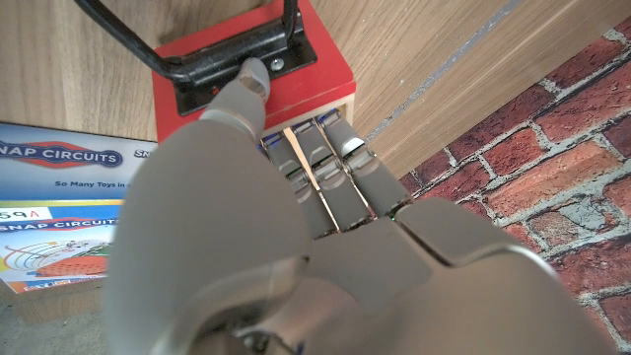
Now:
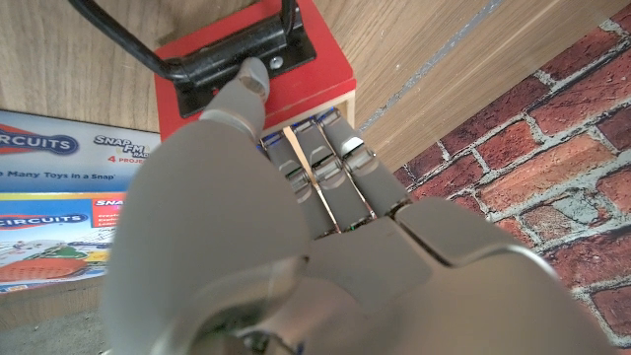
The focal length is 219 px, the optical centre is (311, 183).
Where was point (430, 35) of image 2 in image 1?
[432, 52]
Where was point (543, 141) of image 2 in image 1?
[549, 148]
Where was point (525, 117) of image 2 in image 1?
[530, 125]
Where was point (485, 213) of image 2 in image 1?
[492, 218]
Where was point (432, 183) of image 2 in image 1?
[439, 189]
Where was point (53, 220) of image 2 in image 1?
[101, 222]
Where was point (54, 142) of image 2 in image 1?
[104, 156]
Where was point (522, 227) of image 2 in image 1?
[529, 232]
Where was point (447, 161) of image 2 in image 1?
[454, 167]
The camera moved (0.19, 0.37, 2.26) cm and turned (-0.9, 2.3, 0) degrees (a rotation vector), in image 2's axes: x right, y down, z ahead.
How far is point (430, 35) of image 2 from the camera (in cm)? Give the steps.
In image 1: (432, 52)
Lens distortion: small, but non-square pixels can throw off triangulation
Depth ≈ 25.0 cm
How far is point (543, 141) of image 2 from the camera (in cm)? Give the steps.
In image 1: (549, 148)
Lens distortion: small
Without the rotation = (549, 148) rotated by (0.9, -2.3, 0) degrees = (531, 146)
Disparity in x = 531 - 543 = -12 px
Pixels from centre = 531 - 311 = 220 px
Depth = (focal length * move right - pixels from centre * move ahead) / disparity = (219 * 0.19 - 220 * 2.26) / (-12) = (41.61 - 497.2) / (-12) = -455.59 / (-12) = 38.0 cm
